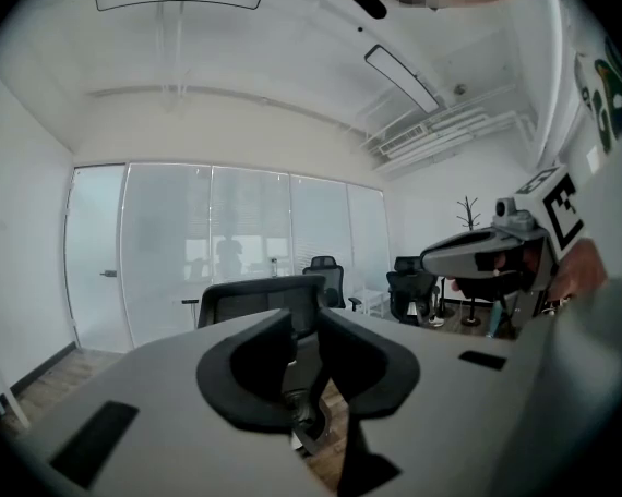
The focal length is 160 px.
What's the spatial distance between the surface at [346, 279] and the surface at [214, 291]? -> 2.57 metres
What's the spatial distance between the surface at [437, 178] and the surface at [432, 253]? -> 3.62 metres
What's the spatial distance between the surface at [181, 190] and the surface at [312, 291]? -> 2.10 metres
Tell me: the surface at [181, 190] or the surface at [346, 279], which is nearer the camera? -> The surface at [181, 190]
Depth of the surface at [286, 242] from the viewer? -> 2.23 metres
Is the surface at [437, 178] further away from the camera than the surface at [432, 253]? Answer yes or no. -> Yes
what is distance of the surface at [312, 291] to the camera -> 0.42 metres
